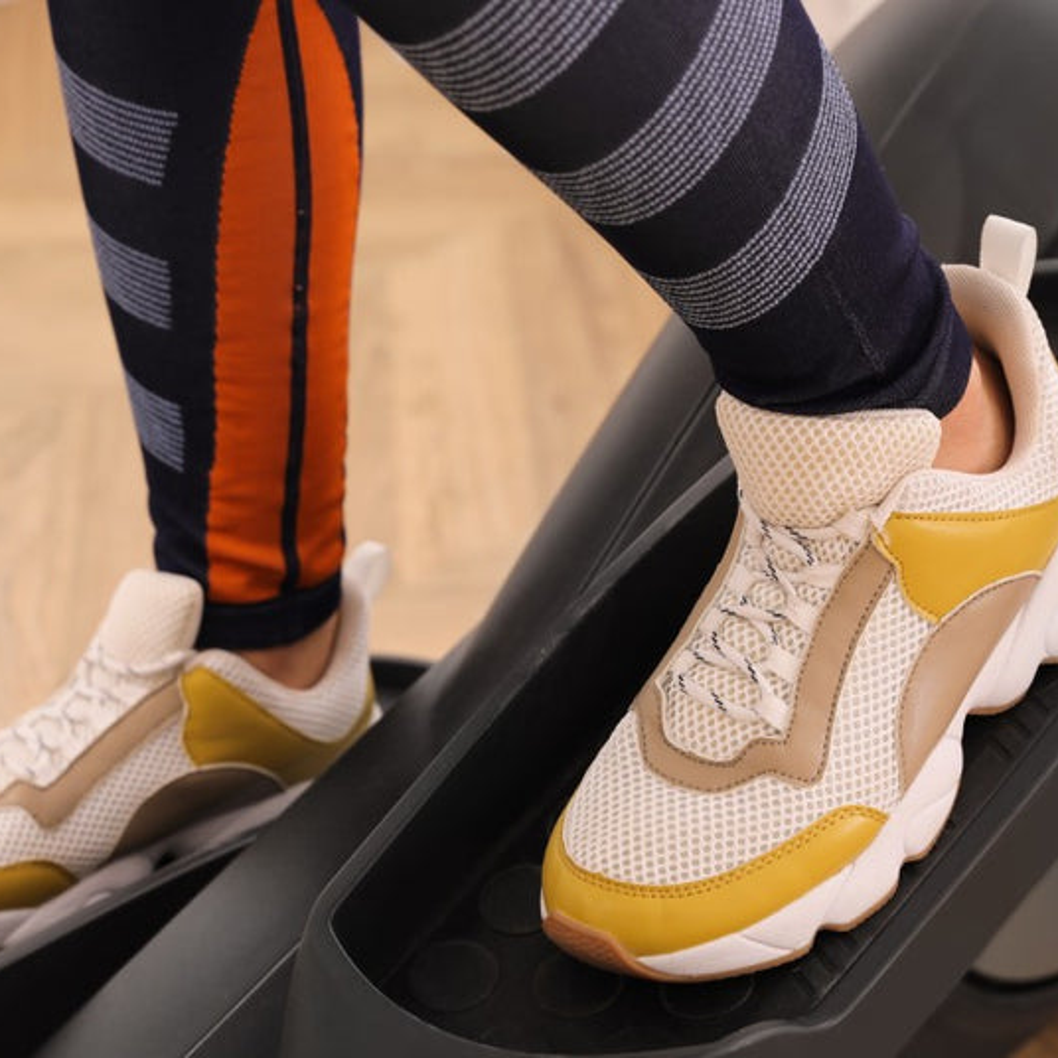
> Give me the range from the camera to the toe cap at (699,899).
95.1 cm
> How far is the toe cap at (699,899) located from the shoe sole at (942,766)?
9.6 cm
